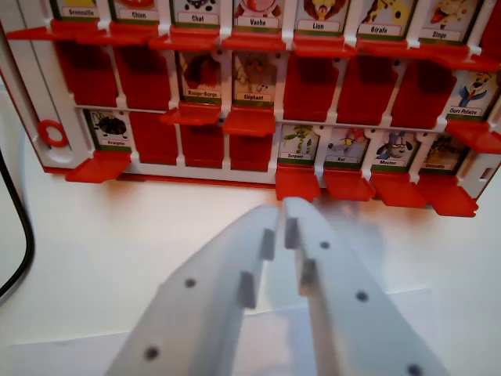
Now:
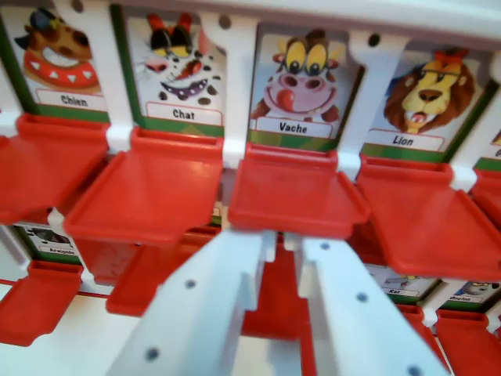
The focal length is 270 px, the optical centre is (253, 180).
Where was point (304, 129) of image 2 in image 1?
[264, 23]
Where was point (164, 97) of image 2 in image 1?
[187, 7]
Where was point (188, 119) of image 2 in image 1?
[200, 21]
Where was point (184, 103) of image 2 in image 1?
[198, 11]
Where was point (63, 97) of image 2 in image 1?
[133, 13]
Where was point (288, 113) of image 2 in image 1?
[254, 12]
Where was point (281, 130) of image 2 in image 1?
[251, 24]
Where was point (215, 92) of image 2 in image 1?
[214, 2]
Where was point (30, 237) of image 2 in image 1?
[96, 131]
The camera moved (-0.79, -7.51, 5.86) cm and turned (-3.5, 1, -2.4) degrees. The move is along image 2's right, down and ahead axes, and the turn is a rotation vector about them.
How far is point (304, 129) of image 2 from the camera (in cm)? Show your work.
In image 1: (264, 23)
Lens distortion: small
Without the rotation = (264, 23) rotated by (3.5, -1, 2.4) degrees = (267, 1)
Shift in y = 1 - 129 = -128 px
Pixels from centre = 1 - 180 = -179 px
Depth = (focal length · move down - pixels from centre · move ahead) / shift = (270 · (-7.51) - (-179) · 5.86) / (-128) = (-2027.7 - (-1048.94)) / (-128) = -978.76 / (-128) = 7.6 cm
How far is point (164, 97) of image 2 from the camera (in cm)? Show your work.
In image 1: (187, 7)
Lens distortion: small
Without the rotation = (187, 7) rotated by (3.5, -1, 2.4) degrees = (187, -21)
Shift in y = -21 - 97 = -118 px
Pixels from centre = -21 - 180 = -201 px
Depth = (focal length · move down - pixels from centre · move ahead) / shift = (270 · (-7.51) - (-201) · 5.86) / (-118) = (-2027.7 - (-1177.86)) / (-118) = -849.84 / (-118) = 7.2 cm
